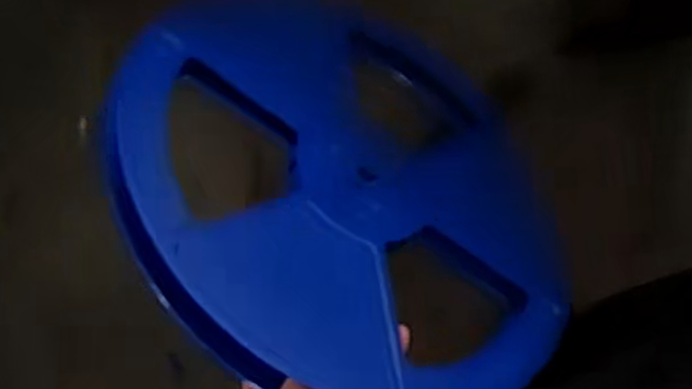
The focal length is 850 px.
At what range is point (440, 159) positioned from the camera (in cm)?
59.3

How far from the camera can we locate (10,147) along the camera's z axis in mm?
1428

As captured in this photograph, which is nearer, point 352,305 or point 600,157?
point 352,305

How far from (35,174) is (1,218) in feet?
0.31

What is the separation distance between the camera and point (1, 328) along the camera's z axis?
1410mm

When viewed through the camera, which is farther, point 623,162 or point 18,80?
point 18,80

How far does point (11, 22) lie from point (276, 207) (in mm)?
1156

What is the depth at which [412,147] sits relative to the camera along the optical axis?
1.940 ft

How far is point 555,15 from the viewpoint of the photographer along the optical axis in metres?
1.25

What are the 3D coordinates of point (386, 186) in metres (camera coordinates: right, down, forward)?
(0.026, -0.005, 0.556)

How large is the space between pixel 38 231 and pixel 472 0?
79.7cm

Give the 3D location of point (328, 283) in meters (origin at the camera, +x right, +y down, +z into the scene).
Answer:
(-0.010, 0.052, 0.495)

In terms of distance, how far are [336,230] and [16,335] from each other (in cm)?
106.7

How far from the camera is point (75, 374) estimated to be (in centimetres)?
141.5

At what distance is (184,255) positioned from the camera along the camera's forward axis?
1.462 feet

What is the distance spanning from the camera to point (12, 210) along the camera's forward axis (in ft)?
4.63

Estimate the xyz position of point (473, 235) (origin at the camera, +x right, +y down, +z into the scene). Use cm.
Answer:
(8.4, 2.7, 56.1)

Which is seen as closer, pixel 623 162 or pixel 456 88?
pixel 456 88

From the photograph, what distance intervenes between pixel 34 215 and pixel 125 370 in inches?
12.07

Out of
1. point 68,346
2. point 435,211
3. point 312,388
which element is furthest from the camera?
point 68,346

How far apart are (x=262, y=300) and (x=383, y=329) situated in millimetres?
77

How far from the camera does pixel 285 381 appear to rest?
1.475 feet

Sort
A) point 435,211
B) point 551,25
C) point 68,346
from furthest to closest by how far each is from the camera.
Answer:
point 68,346
point 551,25
point 435,211
